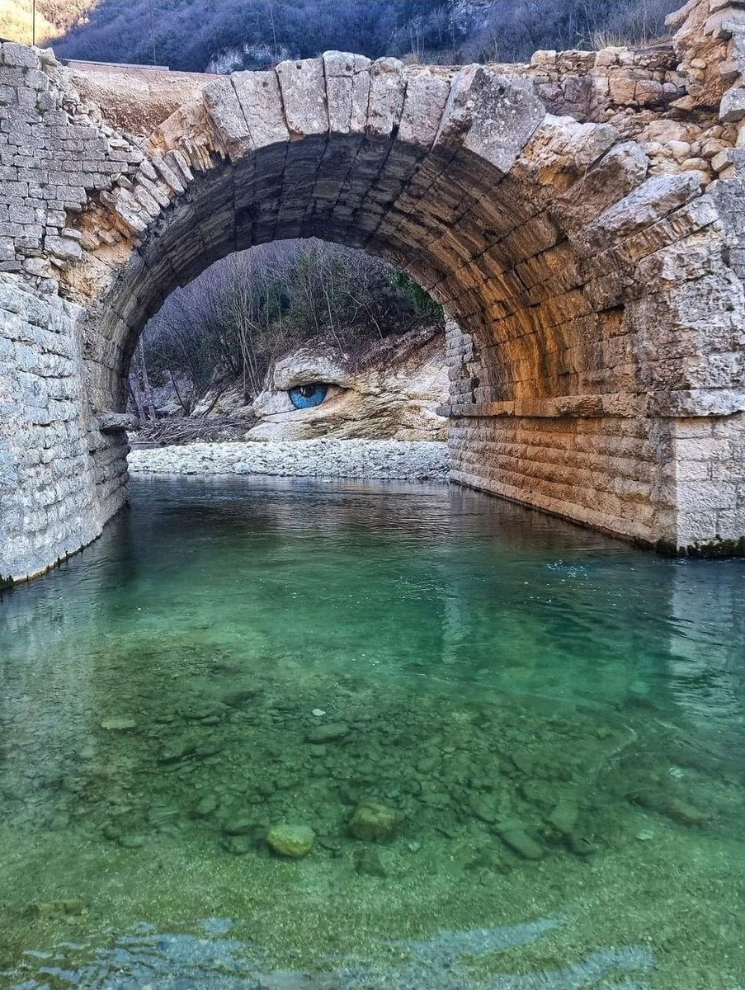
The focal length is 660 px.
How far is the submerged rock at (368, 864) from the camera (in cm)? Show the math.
Opposite edges: (354, 867), (384, 867)
Actual span ≈ 9.0 cm
Span in pixels = 384 - 354 = 30 px
Depth = focal length * actual span / span in pixels = 660 * 9.0 / 30 = 198.0 cm
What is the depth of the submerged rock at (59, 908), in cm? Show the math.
Opposite edges: (25, 911), (85, 906)
Actual span ≈ 16.5 cm
Span in pixels = sqrt((85 - 25)^2 + (911 - 906)^2) = 60 px
Depth = focal length * actual span / span in pixels = 660 * 16.5 / 60 = 181.5 cm
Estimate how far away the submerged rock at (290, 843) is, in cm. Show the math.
Opposite edges: (265, 841), (315, 841)
Actual span ≈ 16.0 cm
Span in pixels = 315 - 265 = 50 px
Depth = focal length * actual span / span in pixels = 660 * 16.0 / 50 = 211.2 cm
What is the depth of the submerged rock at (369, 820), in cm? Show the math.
Opposite edges: (347, 821), (398, 821)
Actual span ≈ 16.8 cm
Span in pixels = 398 - 347 = 51 px
Depth = focal length * actual span / span in pixels = 660 * 16.8 / 51 = 217.4 cm
